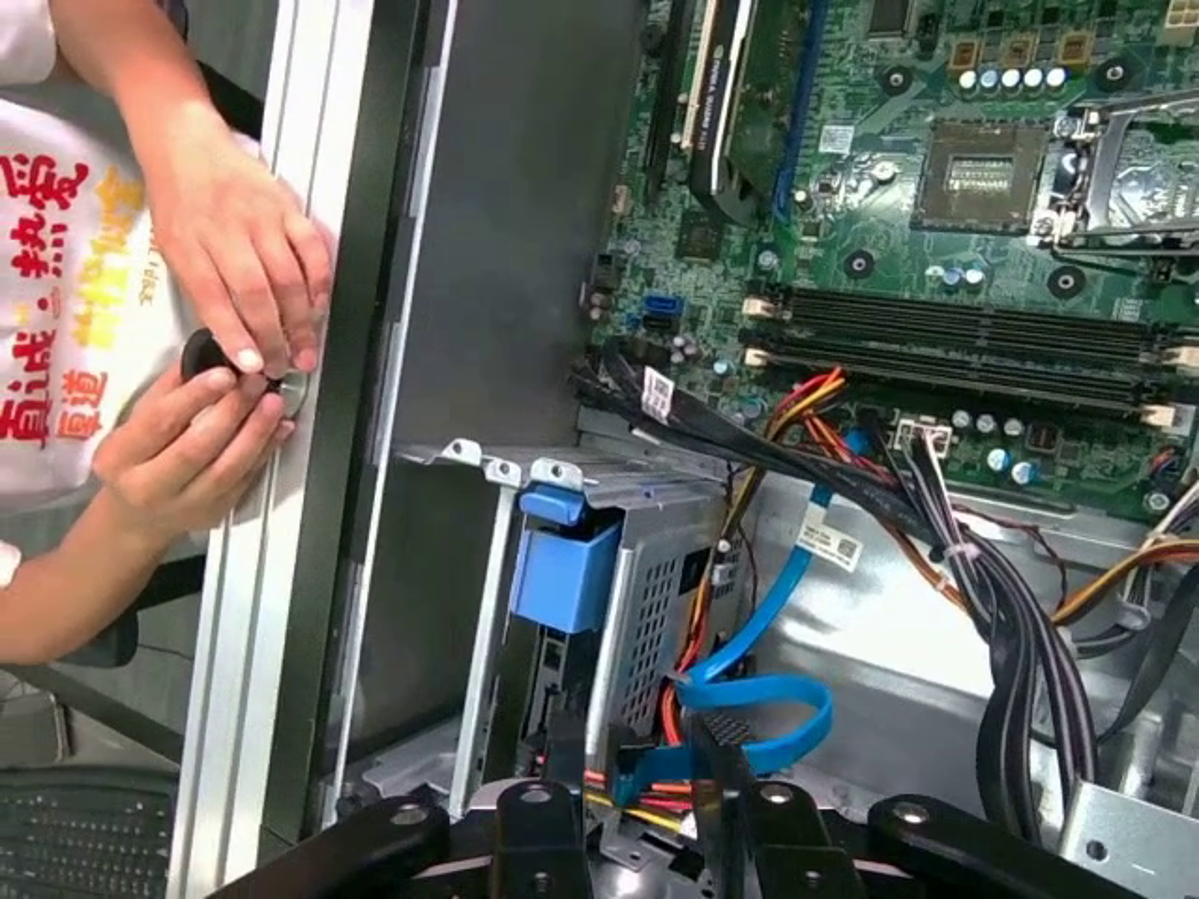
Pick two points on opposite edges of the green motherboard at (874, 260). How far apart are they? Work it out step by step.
Actual size: about 22.6 cm
Edges: (602, 260), (1186, 260)
Size in the image = 1186 - 602 = 584 px
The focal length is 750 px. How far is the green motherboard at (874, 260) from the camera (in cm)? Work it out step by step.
Distance = focal length * actual size / size in the image = 750 * 22.6 / 584 = 29.0 cm
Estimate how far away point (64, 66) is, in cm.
55.7
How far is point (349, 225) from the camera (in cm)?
22.7
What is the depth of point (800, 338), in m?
0.310
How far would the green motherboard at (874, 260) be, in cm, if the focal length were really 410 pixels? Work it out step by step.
Distance = focal length * actual size / size in the image = 410 * 22.6 / 584 = 15.9 cm
